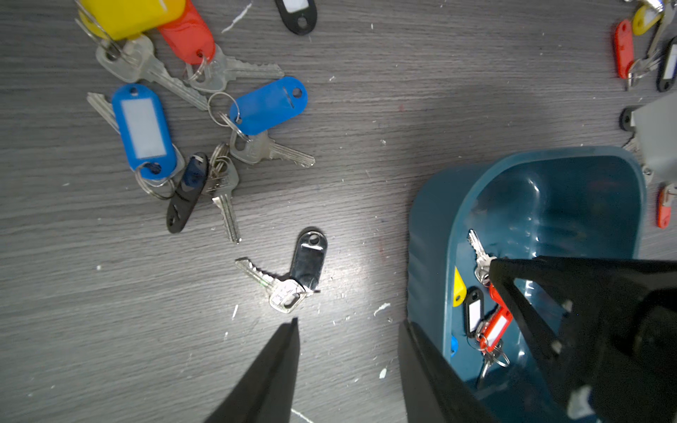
Q1. Would someone who claims the black-tagged key at column 194, row 179 lies left of the image centre be mistaken?
A1. no

Q2. Scanning the photo from top to bottom, do you reach the black-tagged key at column 194, row 179 before the red tag at column 187, row 34?
A2. no

Q3. On a round trip from its current spot to the blue tag at column 271, row 104 and back, does the gripper's return leg head left in the camera view?
A3. no

Q4. Measuring in pixels up from the bottom edge of the photo, is the red tag at column 187, row 34 at a greater height than the blue tag at column 271, row 104?
A4. yes

